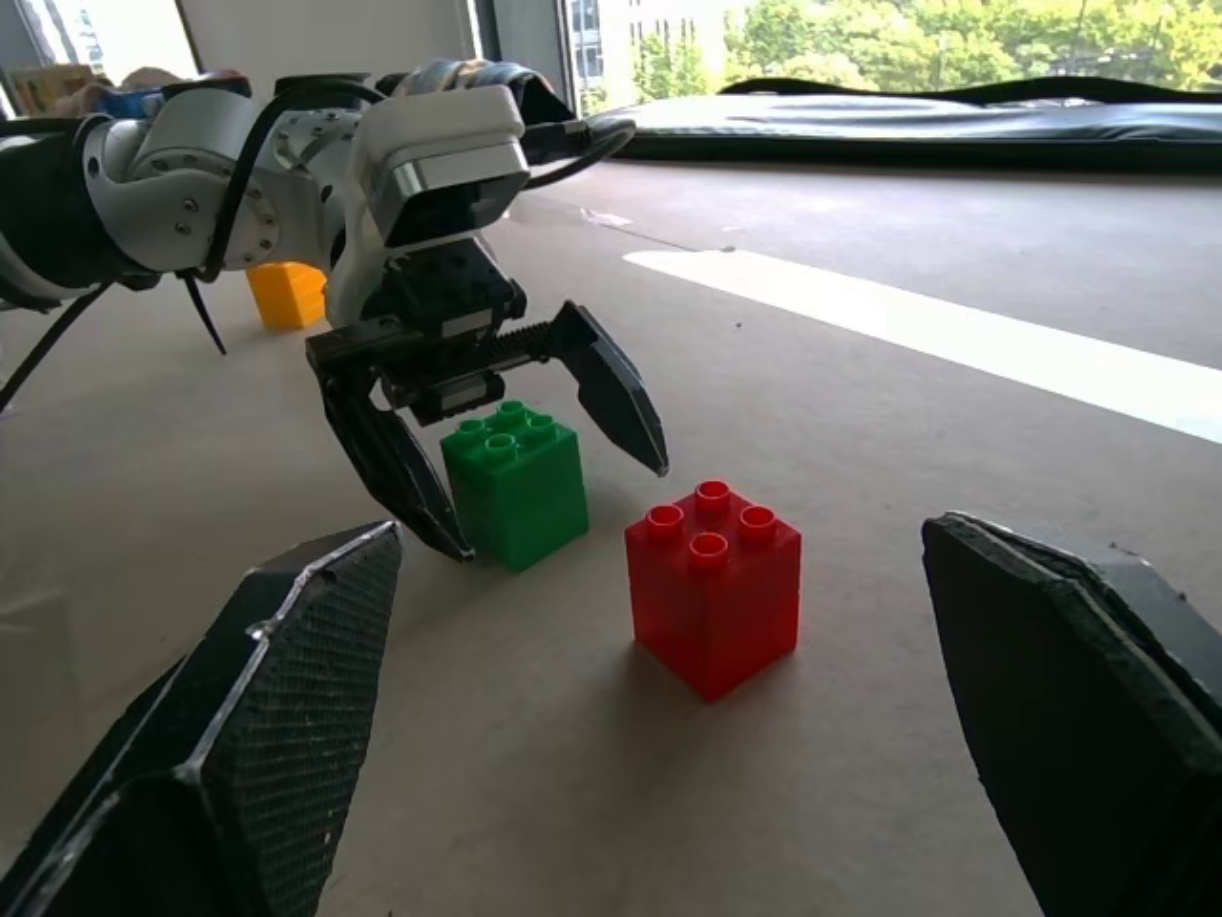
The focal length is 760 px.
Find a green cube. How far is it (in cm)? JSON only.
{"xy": [510, 459], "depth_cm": 22.1}
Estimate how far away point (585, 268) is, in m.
0.483
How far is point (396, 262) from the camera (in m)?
0.243
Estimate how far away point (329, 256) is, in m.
0.289
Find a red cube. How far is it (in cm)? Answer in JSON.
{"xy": [715, 562], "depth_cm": 16.6}
